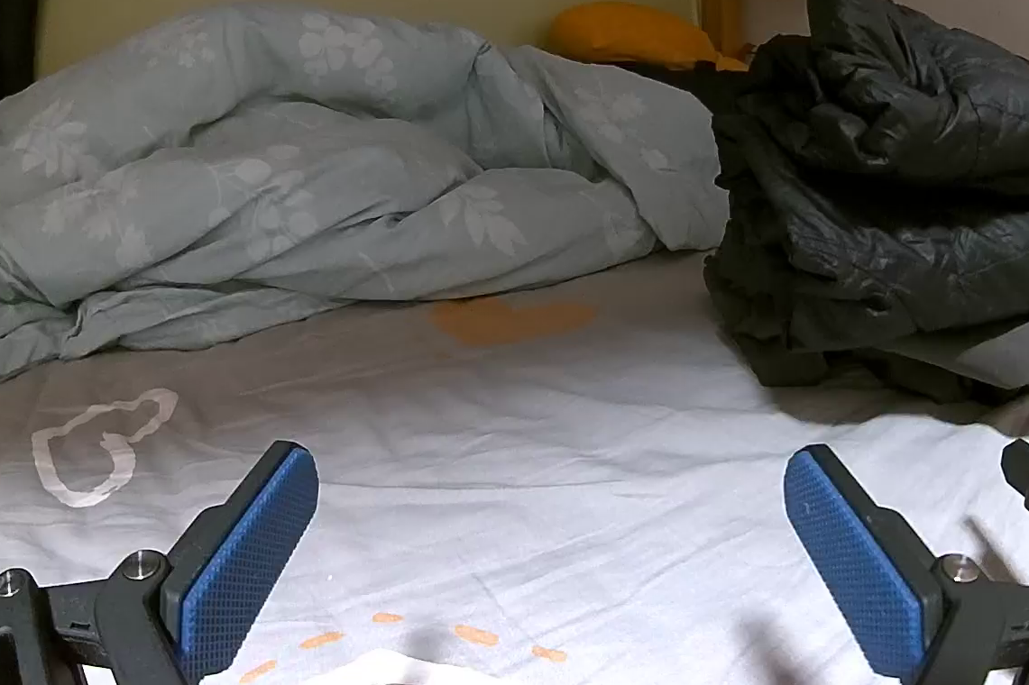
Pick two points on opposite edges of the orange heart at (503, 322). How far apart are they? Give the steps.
Real size ≈ 12.2 cm
Edge pixels: (434, 322), (590, 322)
Size in the image = 590 - 434 = 156 px
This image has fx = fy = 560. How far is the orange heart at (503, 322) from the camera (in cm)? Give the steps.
Distance from the camera = focal length × real size / size in the image = 560 × 12.2 / 156 = 43.8 cm
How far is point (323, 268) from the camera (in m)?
0.418
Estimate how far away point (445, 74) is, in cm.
62.6
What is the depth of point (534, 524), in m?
0.210
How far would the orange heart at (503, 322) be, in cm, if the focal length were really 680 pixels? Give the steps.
Distance from the camera = focal length × real size / size in the image = 680 × 12.2 / 156 = 53.2 cm
